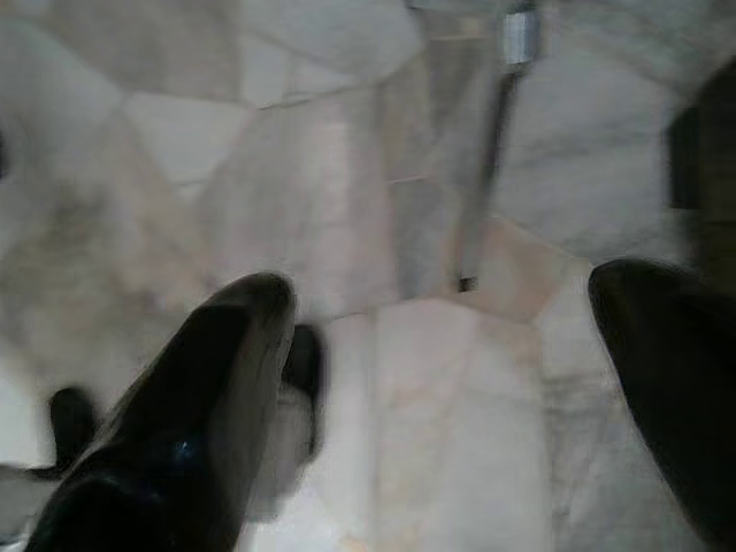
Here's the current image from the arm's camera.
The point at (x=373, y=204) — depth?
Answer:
25.2 inches
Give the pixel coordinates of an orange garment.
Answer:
I don't see an orange garment.
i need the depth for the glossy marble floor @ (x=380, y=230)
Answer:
25.2 inches
